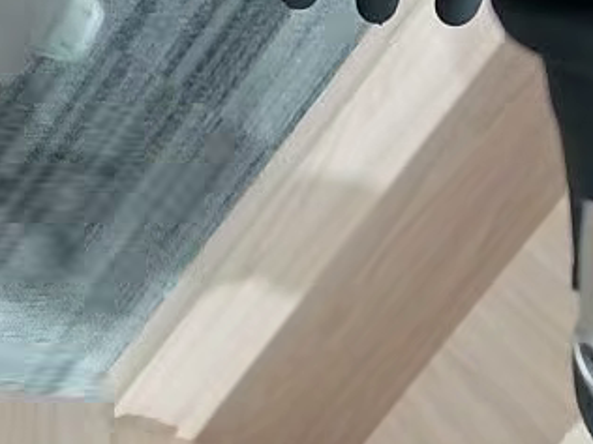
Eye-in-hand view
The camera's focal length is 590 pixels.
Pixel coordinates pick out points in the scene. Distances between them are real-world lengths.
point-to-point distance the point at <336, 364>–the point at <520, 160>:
31.0 centimetres.
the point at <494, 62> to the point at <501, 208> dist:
17.4 centimetres.
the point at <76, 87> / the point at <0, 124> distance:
7.2 centimetres.
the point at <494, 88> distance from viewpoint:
58.0 centimetres.
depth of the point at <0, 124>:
53.8 centimetres.
